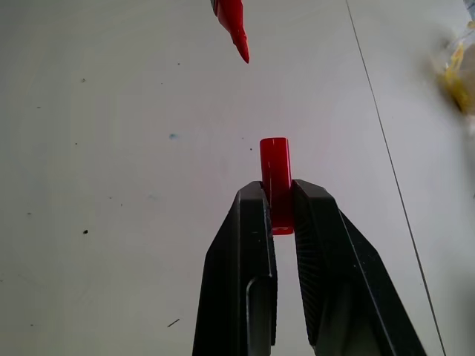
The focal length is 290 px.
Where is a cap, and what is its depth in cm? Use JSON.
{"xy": [276, 178], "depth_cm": 9.7}
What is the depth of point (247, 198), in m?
0.08
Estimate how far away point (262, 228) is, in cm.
6.8
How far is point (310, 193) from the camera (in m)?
0.08
